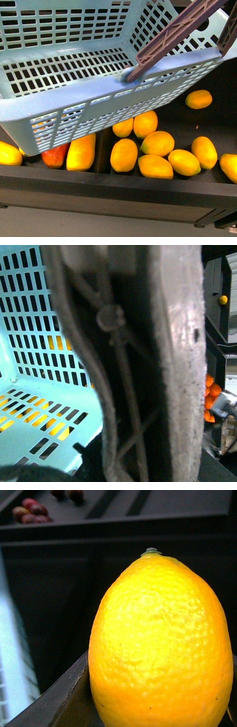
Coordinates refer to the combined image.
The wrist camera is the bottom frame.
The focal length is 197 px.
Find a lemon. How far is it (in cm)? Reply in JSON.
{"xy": [160, 648], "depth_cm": 6.2}
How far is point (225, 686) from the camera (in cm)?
6.8
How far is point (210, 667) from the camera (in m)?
0.064
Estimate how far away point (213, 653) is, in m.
0.065
